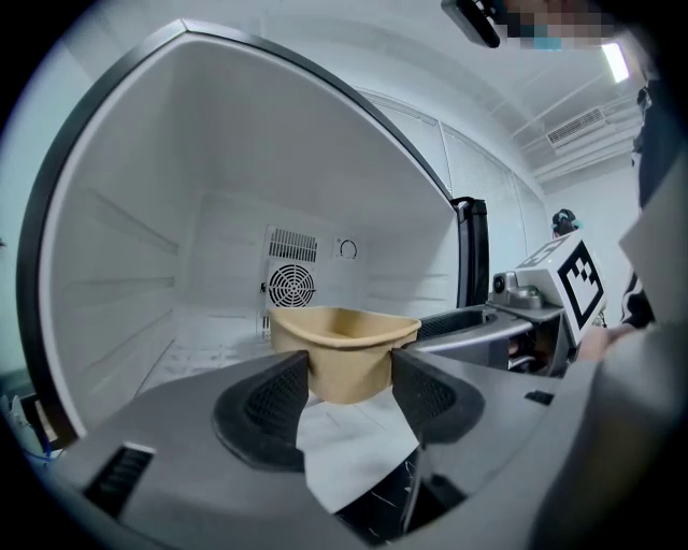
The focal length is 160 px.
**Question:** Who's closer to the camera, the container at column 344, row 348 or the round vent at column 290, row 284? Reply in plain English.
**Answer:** Of the two, the container at column 344, row 348 and the round vent at column 290, row 284, the one nearest the camera is the container.

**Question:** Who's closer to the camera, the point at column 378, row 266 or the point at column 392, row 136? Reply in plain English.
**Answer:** Of the two, the point at column 378, row 266 and the point at column 392, row 136, the one nearest the camera is the point at column 392, row 136.

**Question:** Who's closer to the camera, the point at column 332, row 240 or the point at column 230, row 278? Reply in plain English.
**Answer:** Of the two, the point at column 332, row 240 and the point at column 230, row 278, the one nearest the camera is the point at column 230, row 278.

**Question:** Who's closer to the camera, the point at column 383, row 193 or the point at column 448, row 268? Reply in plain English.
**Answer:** Of the two, the point at column 383, row 193 and the point at column 448, row 268, the one nearest the camera is the point at column 383, row 193.

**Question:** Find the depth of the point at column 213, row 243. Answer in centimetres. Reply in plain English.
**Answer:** The point at column 213, row 243 appears at a camera distance of 19.7 centimetres.

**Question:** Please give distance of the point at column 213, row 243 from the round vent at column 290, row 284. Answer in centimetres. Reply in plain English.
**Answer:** The point at column 213, row 243 and the round vent at column 290, row 284 sit about 13.7 centimetres from each other.

